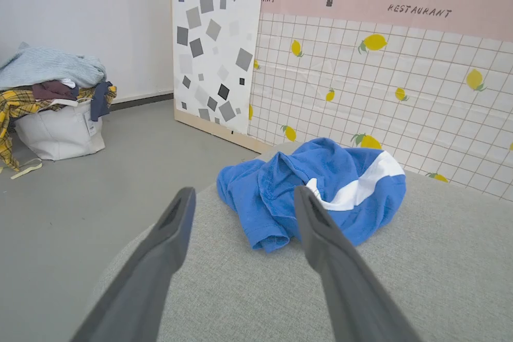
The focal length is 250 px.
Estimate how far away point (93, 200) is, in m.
0.929
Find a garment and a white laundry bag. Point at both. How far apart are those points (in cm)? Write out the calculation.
Garment: pixel (282, 190), depth ≈ 32.0 cm
White laundry bag: pixel (55, 128), depth ≈ 103.5 cm
Offset in the image plane ≈ 83.0 cm
Depth offset = 103.5 - 32.0 = 71.5 cm
Straight-line distance = √(offset in the image plane² + depth offset²) = √(83.0² + 71.5²) = 109.6 cm
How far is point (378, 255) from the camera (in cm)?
27.5
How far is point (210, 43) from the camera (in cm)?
120.3
